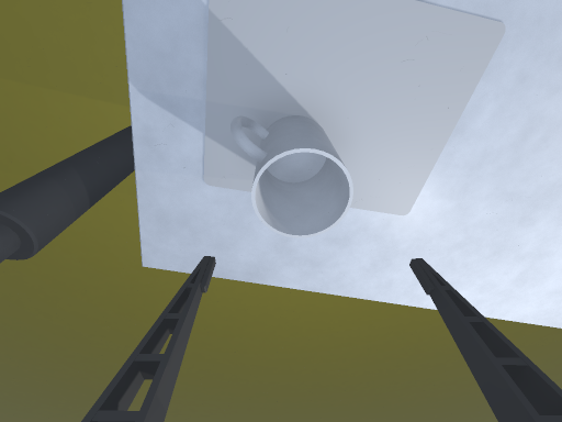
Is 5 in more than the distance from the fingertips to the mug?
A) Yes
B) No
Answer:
B
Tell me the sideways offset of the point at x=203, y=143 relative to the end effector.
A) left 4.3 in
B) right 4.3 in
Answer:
A
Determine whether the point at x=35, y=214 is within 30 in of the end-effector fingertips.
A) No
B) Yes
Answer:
B
